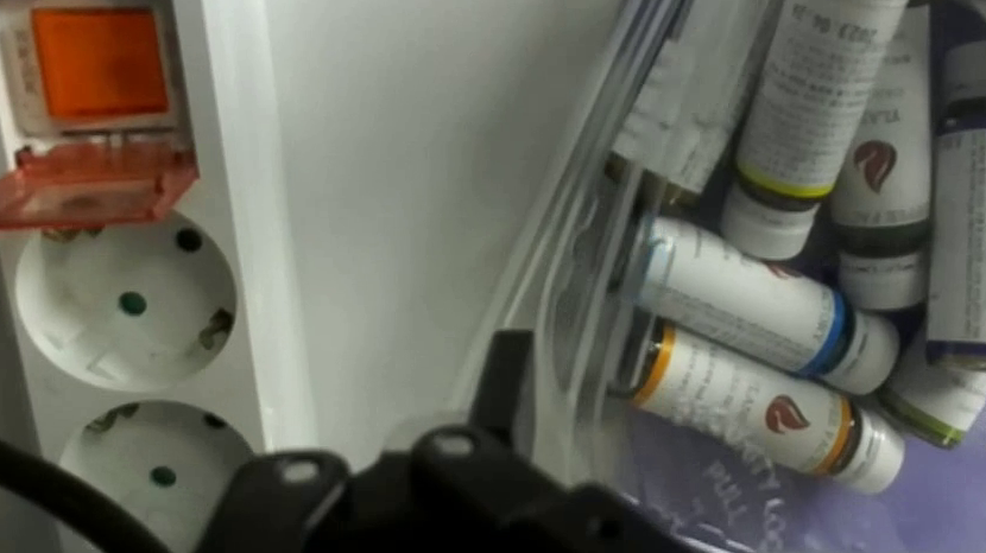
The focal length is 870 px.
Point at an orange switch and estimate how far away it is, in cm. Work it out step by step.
Position in the image: (95, 43)
Edges: (93, 9), (106, 118)
Size in the image = √((106 - 93)² + (118 - 9)²) = 110 px
True size ≈ 2.0 cm
Depth = focal length × true size / size in the image = 870 × 2.0 / 110 = 15.8 cm
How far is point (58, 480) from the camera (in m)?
0.15
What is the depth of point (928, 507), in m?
0.26
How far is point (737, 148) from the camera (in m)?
0.20
